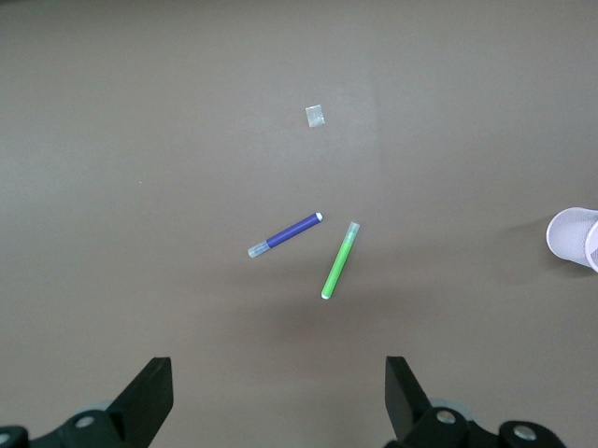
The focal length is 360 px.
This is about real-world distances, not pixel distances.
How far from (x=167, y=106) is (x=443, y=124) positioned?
0.427m

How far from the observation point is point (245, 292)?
0.600 m

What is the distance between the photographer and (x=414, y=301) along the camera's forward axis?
0.580m

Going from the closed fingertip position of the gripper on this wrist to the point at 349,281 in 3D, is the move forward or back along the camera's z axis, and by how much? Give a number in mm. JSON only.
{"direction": "forward", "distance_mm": 420}

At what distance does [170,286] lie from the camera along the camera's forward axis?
60.9 centimetres

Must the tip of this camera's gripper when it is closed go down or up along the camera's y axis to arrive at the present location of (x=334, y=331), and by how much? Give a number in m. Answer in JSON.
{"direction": "down", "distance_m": 0.109}

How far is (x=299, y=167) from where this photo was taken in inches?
22.30

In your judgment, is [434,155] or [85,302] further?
[85,302]

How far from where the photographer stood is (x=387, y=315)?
0.586 metres

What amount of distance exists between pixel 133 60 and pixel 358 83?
35.4 centimetres

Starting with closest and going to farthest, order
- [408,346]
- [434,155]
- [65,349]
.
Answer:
[434,155] → [408,346] → [65,349]

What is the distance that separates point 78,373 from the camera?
64.5 centimetres

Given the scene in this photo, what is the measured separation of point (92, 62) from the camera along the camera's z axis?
1.869 ft

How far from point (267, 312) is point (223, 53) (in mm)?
415

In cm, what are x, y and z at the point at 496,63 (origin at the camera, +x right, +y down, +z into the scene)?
(28.4, -24.0, 52.4)

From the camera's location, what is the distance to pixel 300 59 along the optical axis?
545 millimetres

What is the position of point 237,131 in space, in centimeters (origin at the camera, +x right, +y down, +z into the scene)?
(-10.0, -15.2, 56.6)

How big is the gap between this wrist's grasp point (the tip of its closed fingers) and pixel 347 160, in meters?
0.436

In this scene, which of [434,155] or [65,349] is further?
[65,349]

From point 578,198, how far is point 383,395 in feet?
1.423

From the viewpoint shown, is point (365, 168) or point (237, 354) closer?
point (365, 168)

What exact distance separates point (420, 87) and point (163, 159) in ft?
1.354

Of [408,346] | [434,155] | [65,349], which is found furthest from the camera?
[65,349]

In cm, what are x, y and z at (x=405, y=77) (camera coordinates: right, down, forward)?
(15.4, -22.4, 53.7)

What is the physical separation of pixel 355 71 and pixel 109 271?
51.7 centimetres

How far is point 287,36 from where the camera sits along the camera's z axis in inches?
21.35

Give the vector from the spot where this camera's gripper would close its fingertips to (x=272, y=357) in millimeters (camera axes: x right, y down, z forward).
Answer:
(-40, 158, 447)
